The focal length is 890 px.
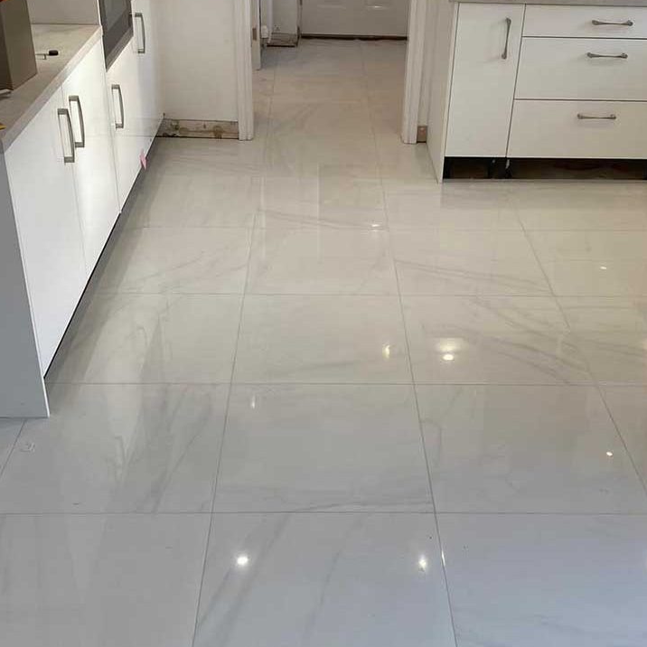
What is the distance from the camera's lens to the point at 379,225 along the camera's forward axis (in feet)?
12.3

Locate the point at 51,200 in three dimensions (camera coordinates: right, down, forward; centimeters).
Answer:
(-77, -35, 257)

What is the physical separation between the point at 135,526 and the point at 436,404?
3.10ft

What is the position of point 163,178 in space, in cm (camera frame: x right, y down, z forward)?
(-74, -67, 412)

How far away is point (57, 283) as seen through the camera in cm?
263

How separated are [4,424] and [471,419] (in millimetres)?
1328

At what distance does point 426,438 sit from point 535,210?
1736 millimetres

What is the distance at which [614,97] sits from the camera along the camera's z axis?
394cm

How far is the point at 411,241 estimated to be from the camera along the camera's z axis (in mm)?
3607

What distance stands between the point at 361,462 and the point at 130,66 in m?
2.07

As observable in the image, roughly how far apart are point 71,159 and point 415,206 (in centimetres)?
166

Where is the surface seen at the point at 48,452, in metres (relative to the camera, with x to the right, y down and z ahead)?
(-0.74, 0.35, 2.45)

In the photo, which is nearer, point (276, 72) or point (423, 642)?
point (423, 642)

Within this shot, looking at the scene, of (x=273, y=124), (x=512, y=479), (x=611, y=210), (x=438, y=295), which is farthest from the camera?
(x=273, y=124)

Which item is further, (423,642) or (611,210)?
(611,210)

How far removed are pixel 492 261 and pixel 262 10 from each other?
128 inches

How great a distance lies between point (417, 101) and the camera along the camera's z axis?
4.47 metres

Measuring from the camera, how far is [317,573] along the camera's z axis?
6.84 ft

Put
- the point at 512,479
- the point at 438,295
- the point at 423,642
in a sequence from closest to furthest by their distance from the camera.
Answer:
the point at 423,642 → the point at 512,479 → the point at 438,295

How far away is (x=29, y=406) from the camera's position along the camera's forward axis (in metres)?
2.56

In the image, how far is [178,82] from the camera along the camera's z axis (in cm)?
446

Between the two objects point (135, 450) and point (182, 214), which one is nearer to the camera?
point (135, 450)

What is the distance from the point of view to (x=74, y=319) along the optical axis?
304 cm
